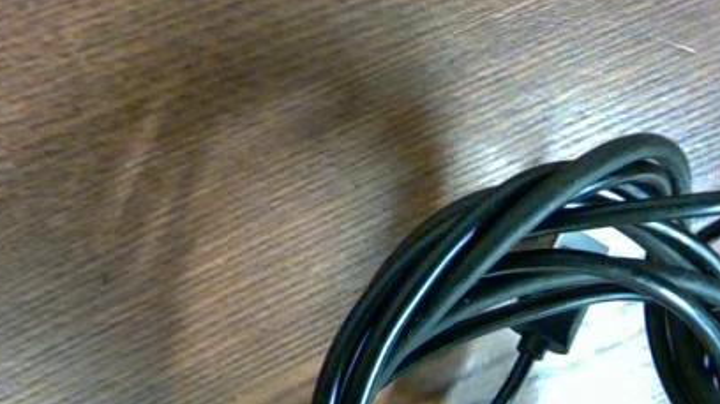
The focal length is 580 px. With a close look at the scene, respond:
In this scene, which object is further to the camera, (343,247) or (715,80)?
(715,80)

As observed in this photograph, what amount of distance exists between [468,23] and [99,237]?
8.7 cm

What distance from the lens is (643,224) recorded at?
113mm

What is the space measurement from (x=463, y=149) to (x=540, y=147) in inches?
0.80

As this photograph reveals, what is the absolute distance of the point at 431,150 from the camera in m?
0.128

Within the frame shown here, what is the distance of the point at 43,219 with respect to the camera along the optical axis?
106 mm

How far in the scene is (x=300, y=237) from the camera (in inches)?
4.81

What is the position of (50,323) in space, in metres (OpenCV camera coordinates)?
(-0.061, 0.024, 0.109)

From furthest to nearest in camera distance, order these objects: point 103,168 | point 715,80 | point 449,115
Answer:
point 715,80, point 449,115, point 103,168

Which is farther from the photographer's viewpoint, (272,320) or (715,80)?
(715,80)

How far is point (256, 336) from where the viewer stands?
12.3cm

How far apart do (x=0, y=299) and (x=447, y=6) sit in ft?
0.349

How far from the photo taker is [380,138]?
0.124 metres

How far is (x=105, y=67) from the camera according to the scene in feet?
0.343

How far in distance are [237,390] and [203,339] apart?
0.015 metres

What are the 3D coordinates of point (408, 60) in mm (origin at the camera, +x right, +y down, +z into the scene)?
(10, -29, 123)

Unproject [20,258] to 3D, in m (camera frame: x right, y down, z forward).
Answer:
(-0.064, 0.011, 0.105)

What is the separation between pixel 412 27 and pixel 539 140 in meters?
0.040

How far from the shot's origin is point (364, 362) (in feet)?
0.298

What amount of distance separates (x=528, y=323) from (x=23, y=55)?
11.6cm

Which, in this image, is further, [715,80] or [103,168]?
[715,80]

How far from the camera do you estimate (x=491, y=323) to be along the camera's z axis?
4.67 inches

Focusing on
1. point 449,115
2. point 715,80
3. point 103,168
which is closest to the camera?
point 103,168
